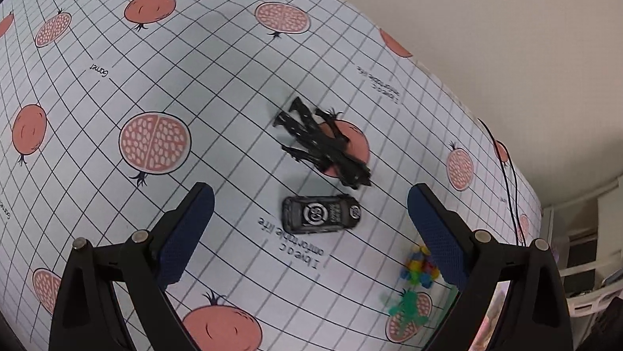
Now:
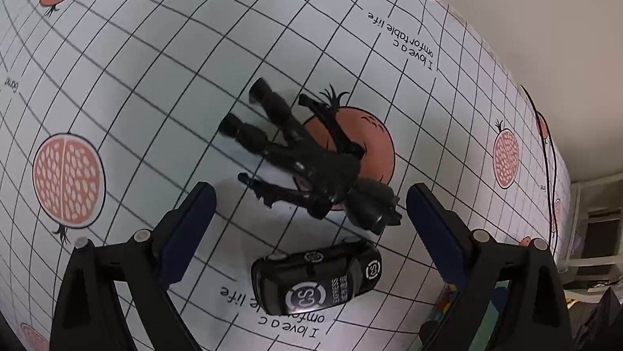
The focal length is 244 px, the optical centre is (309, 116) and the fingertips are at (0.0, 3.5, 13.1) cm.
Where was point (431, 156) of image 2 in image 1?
[394, 156]
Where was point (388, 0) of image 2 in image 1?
[371, 59]
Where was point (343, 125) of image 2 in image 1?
[340, 128]
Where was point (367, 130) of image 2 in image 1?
[352, 134]
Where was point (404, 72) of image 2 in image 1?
[378, 104]
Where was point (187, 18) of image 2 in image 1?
[251, 58]
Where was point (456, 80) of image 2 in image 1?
[416, 112]
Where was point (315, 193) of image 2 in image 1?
[322, 159]
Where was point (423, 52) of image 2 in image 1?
[392, 92]
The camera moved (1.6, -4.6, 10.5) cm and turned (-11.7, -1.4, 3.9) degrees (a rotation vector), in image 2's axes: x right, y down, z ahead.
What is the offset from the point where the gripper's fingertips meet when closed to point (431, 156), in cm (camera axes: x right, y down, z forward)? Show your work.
Match in image 1: (394, 156)
Lens distortion: large, but it mostly cancels out here
Corrected for the turn = (394, 156) rotated by (11.7, 1.4, -3.9) degrees = (401, 100)
Disparity in y = 100 - 156 = -56 px
Pixels from centre = 100 - 116 = -16 px
Depth = (focal length * move down - pixels from centre * move ahead) / disparity = (244 * (-4.6) - (-16) * 10.5) / (-56) = (-1122.4 - (-168)) / (-56) = -954.4 / (-56) = 17.0 cm
Right of the camera ~ 9.5 cm
Down from the camera ~ 3.1 cm
Offset = (right, down, depth) - fingertips = (9.5, 3.1, 17.0) - (0.0, 3.5, 13.1) = (9.5, -0.4, 3.9) cm
If I closed now, would that point be between the fingertips? no
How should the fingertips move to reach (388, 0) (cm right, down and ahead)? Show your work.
Match in image 1: (371, 59)
Lens distortion: too large to triangulate
Depth by eye ~ 19.0 cm
Right of the camera ~ 7.0 cm
Down from the camera ~ -10.2 cm
Offset = (right, down, depth) - fingertips = (7.0, -10.2, 19.0) - (0.0, 3.5, 13.1) = (7.0, -13.7, 5.9) cm
If I closed now, would that point be between the fingertips? no
